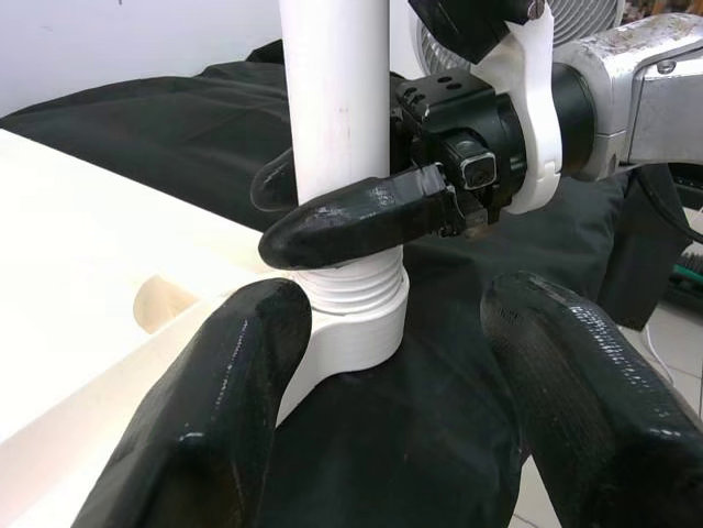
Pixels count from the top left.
[request] Which is closer to the camera if you compare pixel (545, 75) and pixel (236, 417)?
[reply] Pixel (236, 417) is nearer.
[request] Which is closer to the camera if you compare pixel (532, 254) and pixel (645, 131)?
[reply] Pixel (645, 131) is nearer.
[request] Which is closer to the camera if you compare pixel (255, 509) and pixel (432, 468)?
[reply] Pixel (255, 509) is nearer.
[request] Estimate the true distance between pixel (432, 468) and pixel (532, 254). Give it in metres. Roughly is fine.
[reply] They're about 0.17 meters apart.
[request] Tell me how far it is between pixel (545, 75) and pixel (350, 147). Give it in metres. Roughly is fine.
[reply] Somewhere around 0.07 meters.
[request] Along the viewing direction, how far away is pixel (350, 147) (metres)? Roughly is fine.
[reply] About 0.16 meters from the camera.
[request] Quick check: how far is pixel (236, 417) from pixel (645, 131) (metres)? Roughly is fine.
[reply] The distance is about 0.19 meters.
